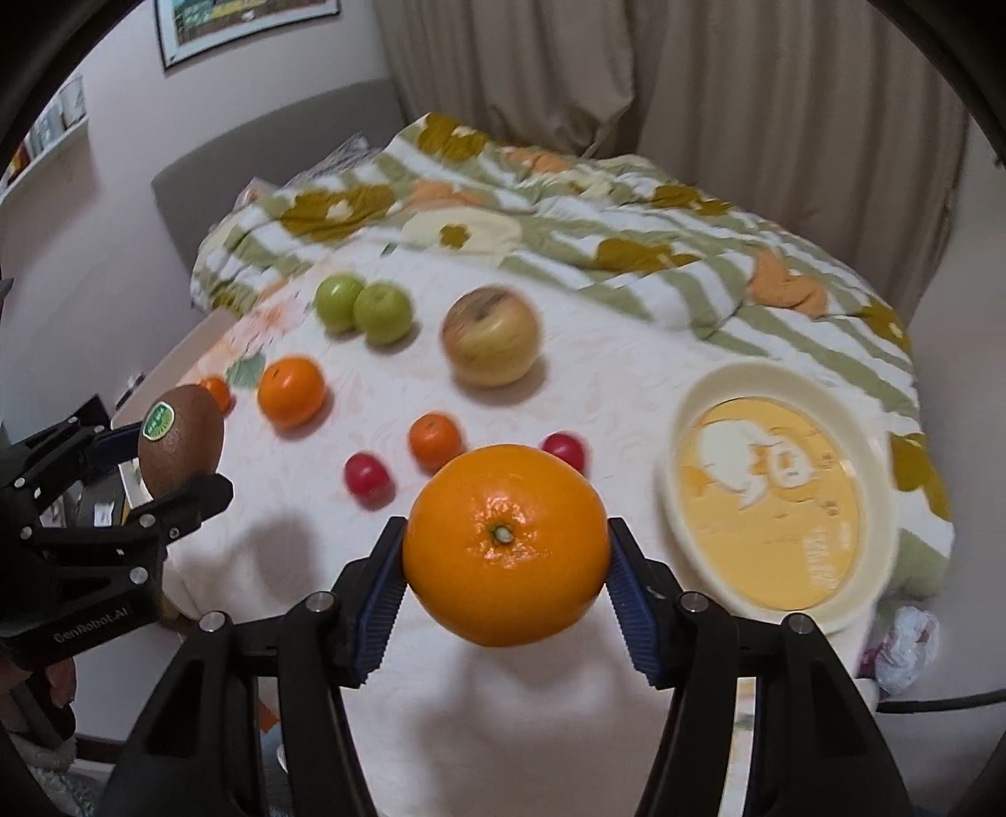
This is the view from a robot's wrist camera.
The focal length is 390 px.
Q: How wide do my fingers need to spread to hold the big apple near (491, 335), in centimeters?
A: 6.6
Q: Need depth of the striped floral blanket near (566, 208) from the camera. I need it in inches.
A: 31.2
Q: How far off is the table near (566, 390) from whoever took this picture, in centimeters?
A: 27.9
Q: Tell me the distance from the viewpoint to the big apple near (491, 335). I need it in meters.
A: 0.239
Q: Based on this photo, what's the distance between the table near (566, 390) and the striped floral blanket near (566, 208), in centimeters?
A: 71.8
